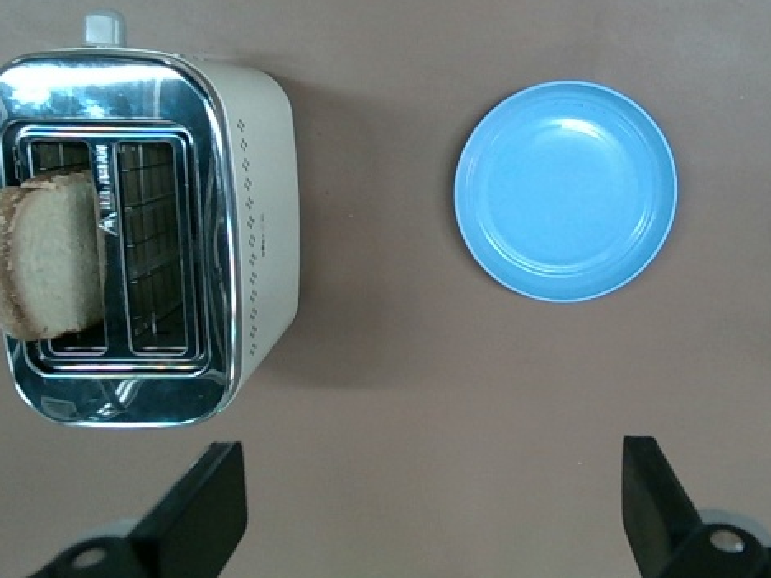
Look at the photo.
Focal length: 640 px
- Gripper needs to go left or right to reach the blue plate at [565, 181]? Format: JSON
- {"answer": "right"}
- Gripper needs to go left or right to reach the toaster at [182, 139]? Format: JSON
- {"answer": "left"}
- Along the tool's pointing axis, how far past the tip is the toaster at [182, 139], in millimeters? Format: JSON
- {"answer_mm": 237}
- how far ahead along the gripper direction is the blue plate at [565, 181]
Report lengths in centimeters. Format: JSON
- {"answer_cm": 42.3}
